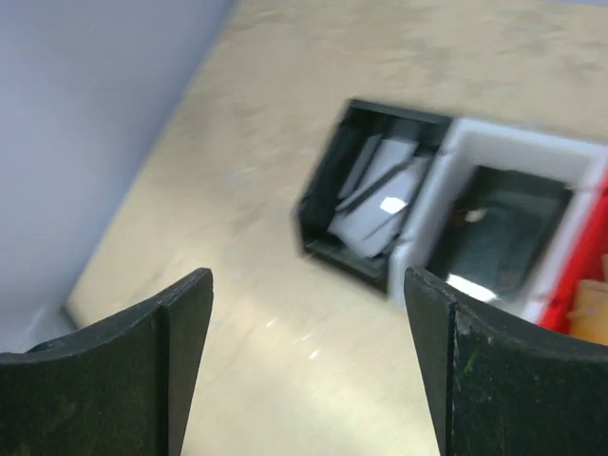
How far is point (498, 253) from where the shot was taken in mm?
339

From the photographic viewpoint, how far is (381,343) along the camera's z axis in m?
0.393

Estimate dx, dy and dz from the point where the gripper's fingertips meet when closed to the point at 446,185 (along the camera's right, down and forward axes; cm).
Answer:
(12.3, -5.8, 18.5)

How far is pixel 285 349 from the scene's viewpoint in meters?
0.448

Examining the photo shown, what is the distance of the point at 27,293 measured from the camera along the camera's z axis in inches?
26.73

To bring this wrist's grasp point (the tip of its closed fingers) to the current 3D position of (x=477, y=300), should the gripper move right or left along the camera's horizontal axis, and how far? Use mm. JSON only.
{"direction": "right", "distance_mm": 48}

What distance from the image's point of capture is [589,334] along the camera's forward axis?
300mm

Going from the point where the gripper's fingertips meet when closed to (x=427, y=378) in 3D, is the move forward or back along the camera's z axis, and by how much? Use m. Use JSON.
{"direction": "back", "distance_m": 0.032}

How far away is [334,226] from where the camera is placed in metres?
0.434

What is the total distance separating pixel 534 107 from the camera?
0.373m

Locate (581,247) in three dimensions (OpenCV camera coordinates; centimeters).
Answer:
(19.4, 1.0, 26.3)

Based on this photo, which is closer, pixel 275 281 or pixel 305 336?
pixel 305 336

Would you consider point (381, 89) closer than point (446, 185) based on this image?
No

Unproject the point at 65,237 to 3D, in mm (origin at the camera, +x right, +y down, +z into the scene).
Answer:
(-453, 7, 681)

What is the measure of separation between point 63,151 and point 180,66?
25.5cm

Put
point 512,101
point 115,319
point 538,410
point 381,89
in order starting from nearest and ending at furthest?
1. point 538,410
2. point 115,319
3. point 512,101
4. point 381,89

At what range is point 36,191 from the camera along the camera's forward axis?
0.614m

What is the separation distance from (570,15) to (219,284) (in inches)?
20.24

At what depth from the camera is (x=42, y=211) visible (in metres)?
0.634

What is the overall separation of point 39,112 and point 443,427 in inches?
27.35

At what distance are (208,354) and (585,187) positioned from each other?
458 millimetres

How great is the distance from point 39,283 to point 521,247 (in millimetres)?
785

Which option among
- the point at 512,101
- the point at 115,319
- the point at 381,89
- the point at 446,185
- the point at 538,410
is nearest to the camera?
the point at 538,410

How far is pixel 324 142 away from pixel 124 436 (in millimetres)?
450

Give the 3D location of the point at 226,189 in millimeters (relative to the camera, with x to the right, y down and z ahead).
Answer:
(-126, -66, 563)

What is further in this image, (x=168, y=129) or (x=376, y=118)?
(x=168, y=129)

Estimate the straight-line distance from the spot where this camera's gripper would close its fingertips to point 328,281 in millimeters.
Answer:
296
